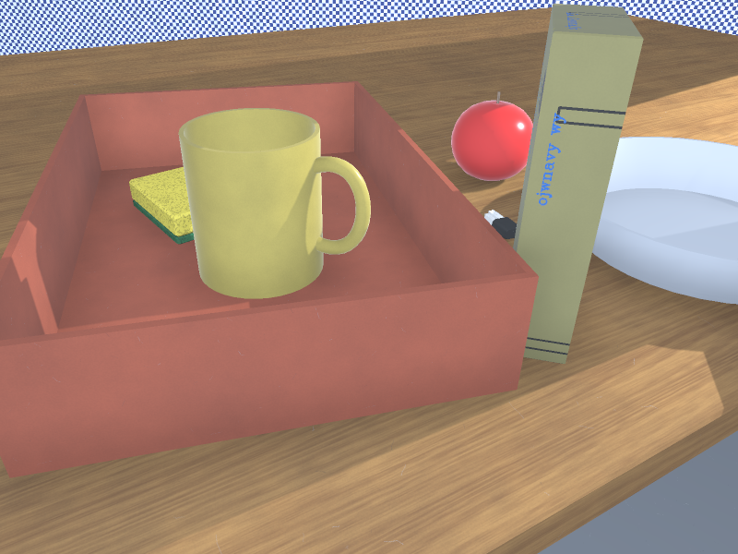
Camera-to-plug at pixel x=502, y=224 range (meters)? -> 0.495 metres.
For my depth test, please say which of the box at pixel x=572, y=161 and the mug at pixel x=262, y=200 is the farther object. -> The mug.
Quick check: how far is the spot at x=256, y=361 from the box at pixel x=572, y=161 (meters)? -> 0.181 metres.
